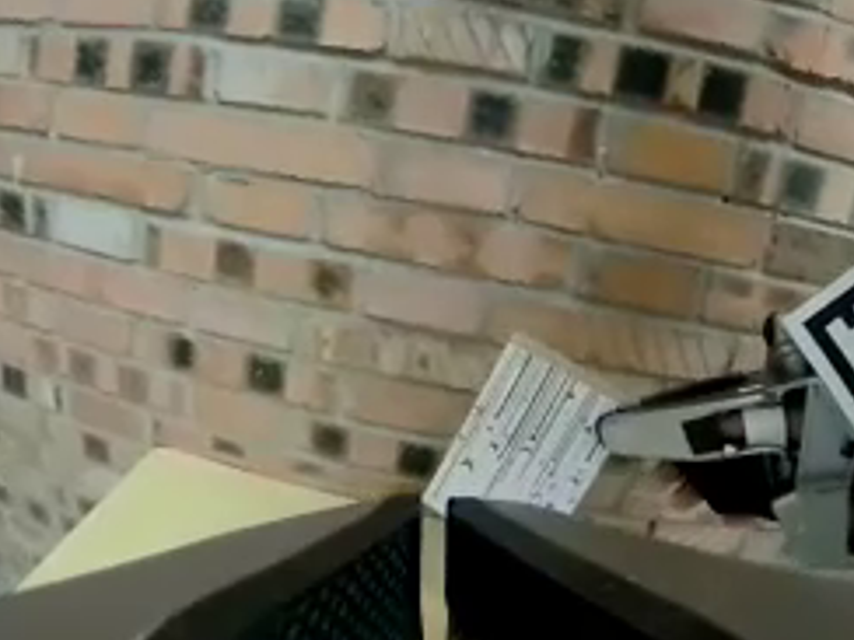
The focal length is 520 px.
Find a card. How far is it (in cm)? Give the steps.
Position in the image: (523, 424)
Edges: (467, 418), (590, 485)
Size in the image = √((590 - 467)² + (485 - 418)²) = 140 px
Physical size ≈ 9.0 cm
Depth = focal length × physical size / size in the image = 520 × 9.0 / 140 = 33.4 cm
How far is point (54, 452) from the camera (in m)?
0.62
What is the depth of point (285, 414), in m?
0.55
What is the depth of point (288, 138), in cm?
47.0
